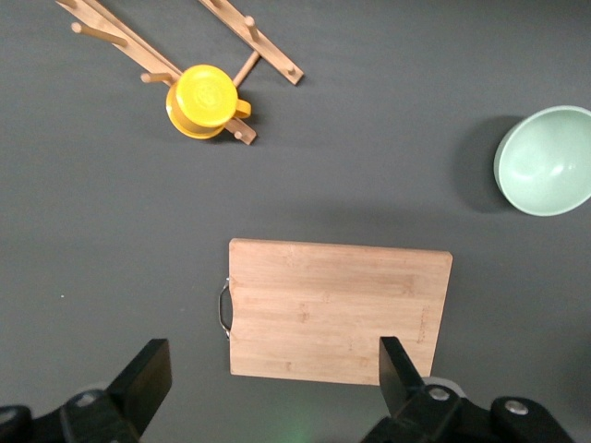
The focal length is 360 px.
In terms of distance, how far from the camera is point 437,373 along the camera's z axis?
59.4 centimetres

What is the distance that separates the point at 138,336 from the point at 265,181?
34.4 cm

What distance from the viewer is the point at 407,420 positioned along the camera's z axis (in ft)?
0.291

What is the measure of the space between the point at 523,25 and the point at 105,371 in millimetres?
820

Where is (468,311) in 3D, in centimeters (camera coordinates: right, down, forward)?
(26.8, 13.6, 56.1)

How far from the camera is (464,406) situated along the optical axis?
0.335ft

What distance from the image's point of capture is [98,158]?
515 mm

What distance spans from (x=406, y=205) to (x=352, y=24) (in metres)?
0.252

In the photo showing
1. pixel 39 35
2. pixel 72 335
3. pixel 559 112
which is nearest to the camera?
pixel 559 112

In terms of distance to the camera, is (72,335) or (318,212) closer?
(318,212)

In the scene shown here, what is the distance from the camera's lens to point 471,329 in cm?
56.9

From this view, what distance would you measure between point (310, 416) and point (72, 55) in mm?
671

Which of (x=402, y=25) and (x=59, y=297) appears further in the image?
(x=59, y=297)

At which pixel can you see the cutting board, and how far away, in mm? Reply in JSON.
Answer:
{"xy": [338, 310], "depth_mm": 556}

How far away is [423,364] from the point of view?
1.896ft

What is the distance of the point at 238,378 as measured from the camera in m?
0.613

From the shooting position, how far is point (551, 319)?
55.9cm

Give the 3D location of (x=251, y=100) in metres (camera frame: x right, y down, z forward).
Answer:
(-0.063, -0.170, 0.485)
